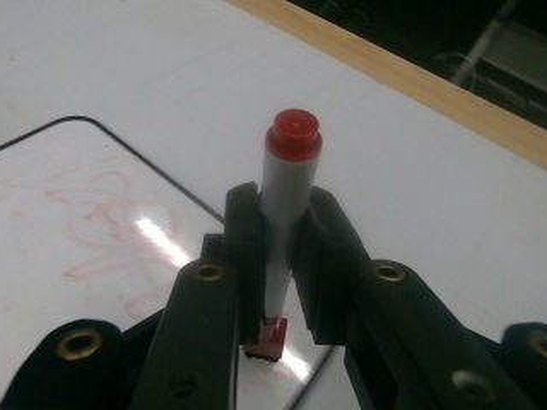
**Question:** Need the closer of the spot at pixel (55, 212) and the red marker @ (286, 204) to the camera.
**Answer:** red marker @ (286, 204)

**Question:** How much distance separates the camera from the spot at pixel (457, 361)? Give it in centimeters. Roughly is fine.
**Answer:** 5

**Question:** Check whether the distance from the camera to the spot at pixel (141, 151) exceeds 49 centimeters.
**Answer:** no

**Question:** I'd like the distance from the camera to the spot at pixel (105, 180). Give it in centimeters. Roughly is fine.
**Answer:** 20

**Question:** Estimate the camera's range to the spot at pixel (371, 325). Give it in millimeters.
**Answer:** 66

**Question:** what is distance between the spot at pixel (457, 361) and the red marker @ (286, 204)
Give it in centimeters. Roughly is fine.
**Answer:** 5

